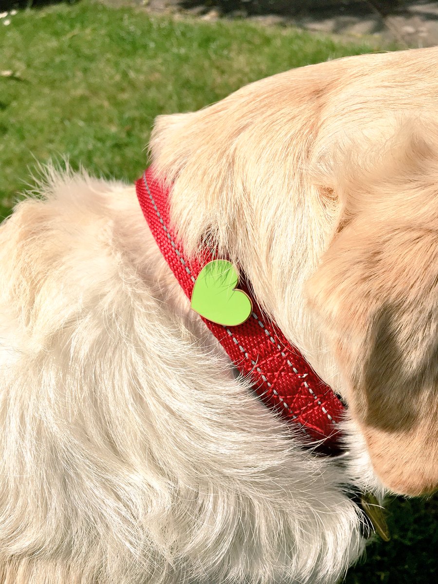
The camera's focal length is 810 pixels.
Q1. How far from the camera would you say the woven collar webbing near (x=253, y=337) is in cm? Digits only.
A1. 37.6

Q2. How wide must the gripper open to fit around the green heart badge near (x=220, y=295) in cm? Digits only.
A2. 3.1

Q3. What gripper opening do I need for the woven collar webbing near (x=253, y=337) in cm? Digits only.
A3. 2.6

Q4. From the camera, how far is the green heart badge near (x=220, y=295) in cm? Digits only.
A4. 36.5

